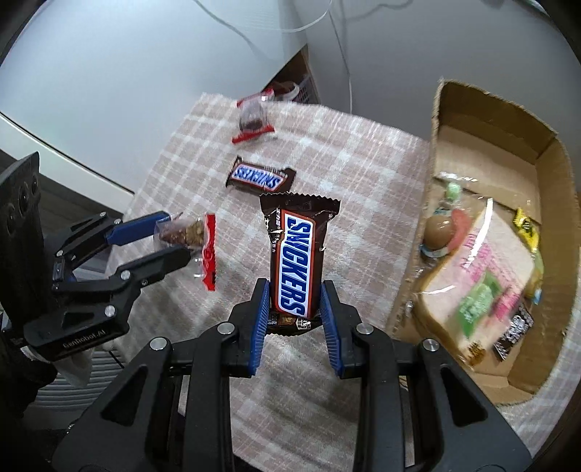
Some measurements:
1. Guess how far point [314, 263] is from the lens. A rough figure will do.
4 inches
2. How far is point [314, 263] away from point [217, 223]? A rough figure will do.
7 inches
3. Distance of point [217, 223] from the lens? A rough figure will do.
10 inches
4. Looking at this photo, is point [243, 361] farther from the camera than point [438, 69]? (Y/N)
N
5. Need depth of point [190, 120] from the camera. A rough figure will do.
13 inches
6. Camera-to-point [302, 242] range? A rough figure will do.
4 inches
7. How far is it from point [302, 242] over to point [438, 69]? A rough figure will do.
24 inches
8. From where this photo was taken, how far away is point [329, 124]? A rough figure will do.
9 inches
